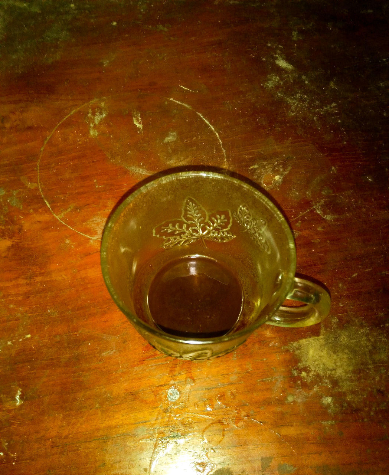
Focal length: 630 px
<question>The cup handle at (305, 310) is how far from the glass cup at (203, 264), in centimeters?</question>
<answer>5.7 centimeters</answer>
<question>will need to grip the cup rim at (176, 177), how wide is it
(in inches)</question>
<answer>3.2 inches</answer>
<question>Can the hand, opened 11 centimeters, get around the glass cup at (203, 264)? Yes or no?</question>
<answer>yes</answer>
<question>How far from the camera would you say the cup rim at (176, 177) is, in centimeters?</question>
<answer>28.5 centimeters</answer>
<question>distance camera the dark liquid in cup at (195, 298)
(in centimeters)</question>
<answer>29.9 centimeters</answer>
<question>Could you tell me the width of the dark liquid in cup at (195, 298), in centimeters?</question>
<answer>4.5 centimeters</answer>
